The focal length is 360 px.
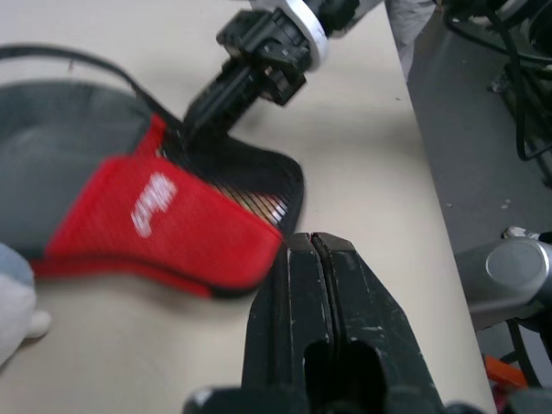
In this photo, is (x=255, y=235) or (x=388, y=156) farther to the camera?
(x=388, y=156)

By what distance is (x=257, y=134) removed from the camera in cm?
31.2

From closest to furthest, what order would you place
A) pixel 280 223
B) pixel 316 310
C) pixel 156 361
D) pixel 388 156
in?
pixel 316 310, pixel 156 361, pixel 280 223, pixel 388 156

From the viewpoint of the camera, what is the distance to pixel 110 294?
0.208 m

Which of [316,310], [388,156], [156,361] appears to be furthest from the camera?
[388,156]

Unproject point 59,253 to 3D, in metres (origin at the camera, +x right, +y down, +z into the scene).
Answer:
(-0.117, 0.025, 0.193)

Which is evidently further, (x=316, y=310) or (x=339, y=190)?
(x=339, y=190)

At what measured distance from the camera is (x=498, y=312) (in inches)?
14.02

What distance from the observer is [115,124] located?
0.266 meters

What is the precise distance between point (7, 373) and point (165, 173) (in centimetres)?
13.1

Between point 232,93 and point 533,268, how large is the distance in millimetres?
321

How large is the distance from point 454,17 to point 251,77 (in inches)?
6.78

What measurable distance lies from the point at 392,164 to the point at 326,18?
5.13 inches

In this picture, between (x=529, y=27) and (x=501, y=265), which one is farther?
(x=501, y=265)

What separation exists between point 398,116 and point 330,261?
31.8 cm

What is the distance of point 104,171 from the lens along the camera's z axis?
217 millimetres

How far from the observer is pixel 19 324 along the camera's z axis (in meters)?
0.168

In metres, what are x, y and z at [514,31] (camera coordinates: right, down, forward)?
(0.196, -0.145, 0.289)

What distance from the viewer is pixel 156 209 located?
205 mm

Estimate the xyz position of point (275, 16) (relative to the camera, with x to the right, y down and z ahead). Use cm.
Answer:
(0.0, -12.3, 23.2)

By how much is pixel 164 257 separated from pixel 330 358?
15.2cm

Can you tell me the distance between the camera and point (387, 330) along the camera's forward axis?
6.1cm

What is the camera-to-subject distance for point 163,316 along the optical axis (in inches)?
7.97
